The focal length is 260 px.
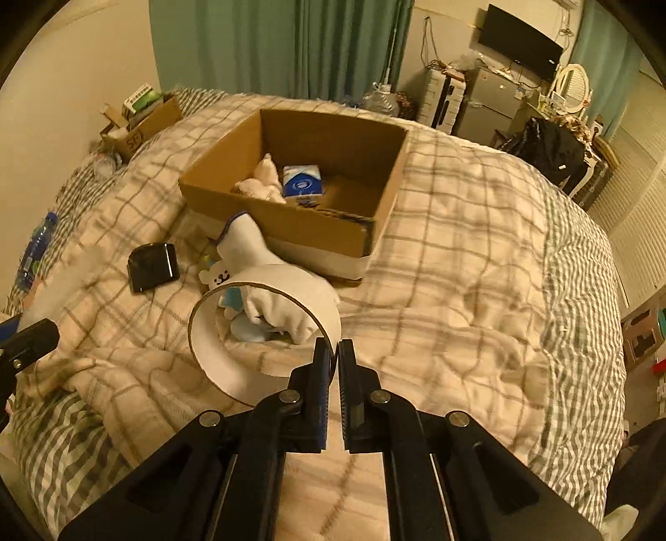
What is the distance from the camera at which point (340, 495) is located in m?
0.124

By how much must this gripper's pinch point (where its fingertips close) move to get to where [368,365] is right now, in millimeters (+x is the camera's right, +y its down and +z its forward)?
(29, 33, 80)

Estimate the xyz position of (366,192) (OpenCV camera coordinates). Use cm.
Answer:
(5.2, -13.6, 37.2)

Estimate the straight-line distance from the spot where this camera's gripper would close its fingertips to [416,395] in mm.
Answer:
98

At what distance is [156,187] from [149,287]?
178mm

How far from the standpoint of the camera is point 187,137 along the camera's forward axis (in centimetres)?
39.6

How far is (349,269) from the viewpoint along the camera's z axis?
263 millimetres

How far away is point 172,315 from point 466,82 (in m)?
2.140

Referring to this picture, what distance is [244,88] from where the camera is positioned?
1243 mm

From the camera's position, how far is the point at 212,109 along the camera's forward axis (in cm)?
46.8

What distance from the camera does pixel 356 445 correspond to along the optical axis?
0.066m

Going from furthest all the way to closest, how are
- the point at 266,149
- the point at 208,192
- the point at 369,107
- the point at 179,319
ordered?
1. the point at 369,107
2. the point at 266,149
3. the point at 179,319
4. the point at 208,192

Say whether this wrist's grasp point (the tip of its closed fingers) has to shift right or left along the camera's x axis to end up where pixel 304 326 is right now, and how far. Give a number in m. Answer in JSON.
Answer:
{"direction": "left", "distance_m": 0.026}

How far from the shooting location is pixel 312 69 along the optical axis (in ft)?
5.605

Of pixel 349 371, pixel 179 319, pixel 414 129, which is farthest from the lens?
pixel 414 129

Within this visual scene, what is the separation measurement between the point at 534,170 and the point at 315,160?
47.4cm

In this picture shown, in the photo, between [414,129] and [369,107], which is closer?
[414,129]

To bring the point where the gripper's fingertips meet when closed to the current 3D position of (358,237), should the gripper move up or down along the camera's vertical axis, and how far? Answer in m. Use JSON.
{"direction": "up", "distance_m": 0.075}

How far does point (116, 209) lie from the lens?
287mm

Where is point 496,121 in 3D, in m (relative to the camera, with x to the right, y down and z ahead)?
(1.235, -1.205, 1.367)

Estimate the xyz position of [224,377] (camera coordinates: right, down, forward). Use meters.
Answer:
(-0.067, 0.059, 0.144)

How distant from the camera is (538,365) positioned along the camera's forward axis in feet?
0.784

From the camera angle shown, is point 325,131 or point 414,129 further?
point 414,129

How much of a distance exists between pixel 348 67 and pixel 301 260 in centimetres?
231.7

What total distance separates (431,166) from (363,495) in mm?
460

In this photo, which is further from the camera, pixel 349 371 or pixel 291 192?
pixel 291 192

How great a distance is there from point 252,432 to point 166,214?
1.279ft
